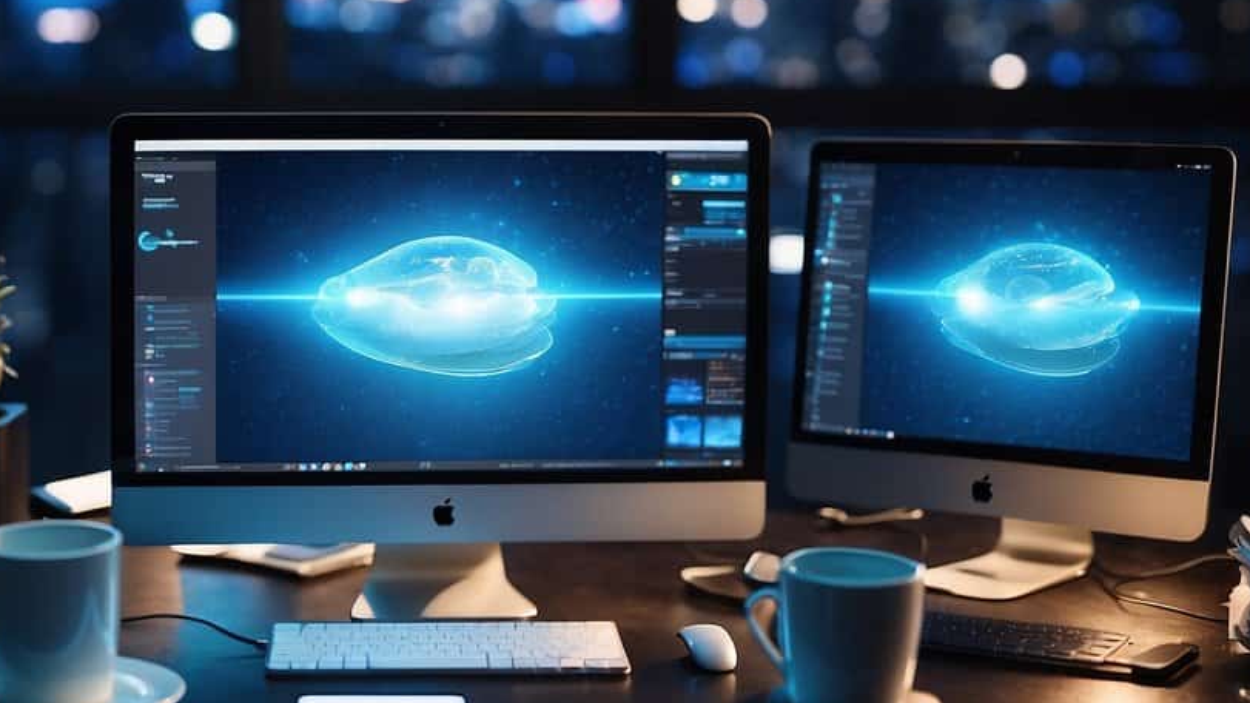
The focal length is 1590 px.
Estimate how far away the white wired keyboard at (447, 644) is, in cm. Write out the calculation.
Edge pixels: (266, 649), (626, 649)
Real size ≈ 33.7 cm
Size in pixels = 626 − 266 = 360 px
Depth = focal length × real size / size in pixels = 1590 × 33.7 / 360 = 148.8 cm
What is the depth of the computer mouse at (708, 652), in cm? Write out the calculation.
Edge pixels: (684, 647), (736, 647)
Real size ≈ 4.8 cm
Size in pixels = 736 − 684 = 52 px
Depth = focal length × real size / size in pixels = 1590 × 4.8 / 52 = 146.8 cm
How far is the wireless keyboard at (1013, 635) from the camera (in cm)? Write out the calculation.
Edge pixels: (922, 627), (1126, 650)
Real size ≈ 19.8 cm
Size in pixels = √((1126 − 922)² + (650 − 627)²) = 205 px
Depth = focal length × real size / size in pixels = 1590 × 19.8 / 205 = 153.6 cm
